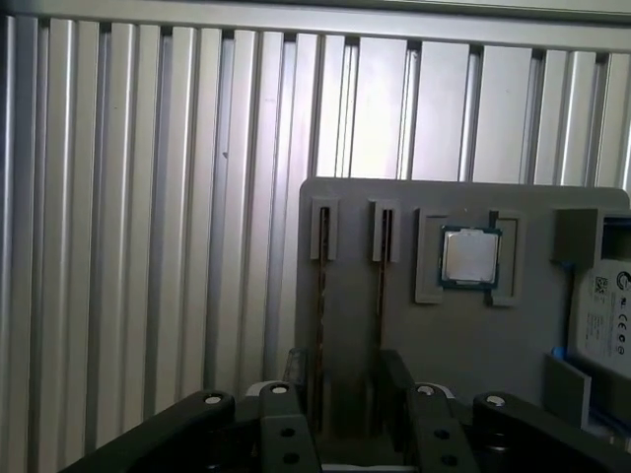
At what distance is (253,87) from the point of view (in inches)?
9.77

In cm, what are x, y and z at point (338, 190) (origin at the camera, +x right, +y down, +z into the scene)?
(1.4, -3.1, 24.2)

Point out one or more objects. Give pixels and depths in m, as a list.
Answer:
- square silver processor [470,257]: 0.231 m
- silver hard drive [606,315]: 0.208 m
- ram [319,286]: 0.242 m
- flat grey plastic holder plate [344,211]: 0.241 m

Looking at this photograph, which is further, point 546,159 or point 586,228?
point 546,159

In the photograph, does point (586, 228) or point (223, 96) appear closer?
point (586, 228)

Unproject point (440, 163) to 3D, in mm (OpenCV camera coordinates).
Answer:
(79, -49, 246)

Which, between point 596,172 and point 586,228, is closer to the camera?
point 586,228

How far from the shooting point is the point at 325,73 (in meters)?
0.246

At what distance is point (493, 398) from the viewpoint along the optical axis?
0.358ft

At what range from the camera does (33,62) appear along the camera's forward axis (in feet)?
0.823

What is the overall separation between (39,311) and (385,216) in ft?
0.786

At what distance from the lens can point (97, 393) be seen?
263 mm

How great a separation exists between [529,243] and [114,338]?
276 millimetres

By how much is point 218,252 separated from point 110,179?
3.35 inches

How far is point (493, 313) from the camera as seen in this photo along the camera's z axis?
0.244 meters

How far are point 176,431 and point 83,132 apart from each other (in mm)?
233

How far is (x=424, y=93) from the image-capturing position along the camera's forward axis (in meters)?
0.245

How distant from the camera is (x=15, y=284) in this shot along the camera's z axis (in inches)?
10.20
